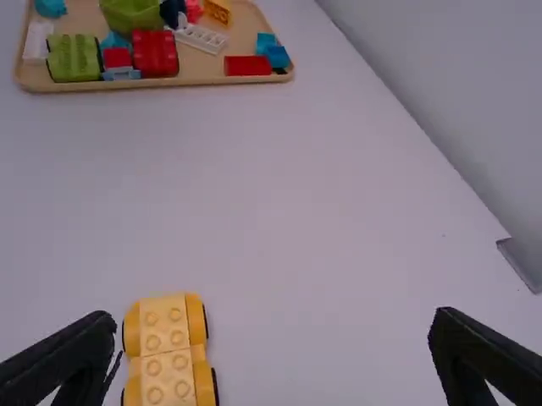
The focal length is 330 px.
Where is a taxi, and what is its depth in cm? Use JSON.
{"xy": [164, 338], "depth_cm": 22.4}
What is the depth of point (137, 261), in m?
0.294
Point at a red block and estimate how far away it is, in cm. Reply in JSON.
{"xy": [247, 65], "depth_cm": 48.3}
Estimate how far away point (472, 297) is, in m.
0.327
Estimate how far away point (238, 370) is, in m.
0.253
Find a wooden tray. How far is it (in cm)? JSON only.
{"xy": [200, 69], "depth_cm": 48.6}
